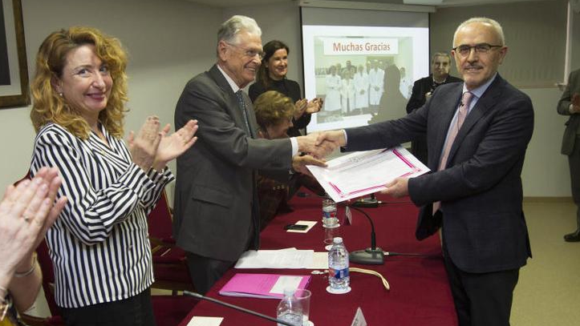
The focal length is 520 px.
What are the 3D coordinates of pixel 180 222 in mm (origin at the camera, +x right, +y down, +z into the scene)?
(-483, 263, 2286)

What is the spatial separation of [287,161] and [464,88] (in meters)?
0.80

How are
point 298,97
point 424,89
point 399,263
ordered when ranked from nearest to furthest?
point 399,263, point 298,97, point 424,89

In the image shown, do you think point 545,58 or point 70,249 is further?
point 545,58

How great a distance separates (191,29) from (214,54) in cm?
58

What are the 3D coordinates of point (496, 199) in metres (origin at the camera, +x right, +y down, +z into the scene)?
(0.80, 0.14, 2.05)

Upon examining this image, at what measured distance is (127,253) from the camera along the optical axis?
1.63 metres

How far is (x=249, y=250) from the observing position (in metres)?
2.35

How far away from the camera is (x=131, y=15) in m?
3.94

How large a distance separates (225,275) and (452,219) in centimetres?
93

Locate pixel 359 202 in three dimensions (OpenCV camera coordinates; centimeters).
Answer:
(43, 24, 324)

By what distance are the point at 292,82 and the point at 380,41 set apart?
7.07 ft

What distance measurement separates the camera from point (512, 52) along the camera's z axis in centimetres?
672

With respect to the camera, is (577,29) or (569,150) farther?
(577,29)

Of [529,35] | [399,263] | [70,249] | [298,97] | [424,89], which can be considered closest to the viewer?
[70,249]

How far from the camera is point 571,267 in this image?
14.7 ft

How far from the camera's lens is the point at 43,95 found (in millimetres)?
1596

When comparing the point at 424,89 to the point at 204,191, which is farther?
the point at 424,89

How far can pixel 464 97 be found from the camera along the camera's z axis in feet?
7.19

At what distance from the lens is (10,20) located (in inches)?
106

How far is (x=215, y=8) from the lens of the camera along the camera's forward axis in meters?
5.48

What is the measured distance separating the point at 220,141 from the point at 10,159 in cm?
138

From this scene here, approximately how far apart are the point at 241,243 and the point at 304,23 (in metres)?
3.71
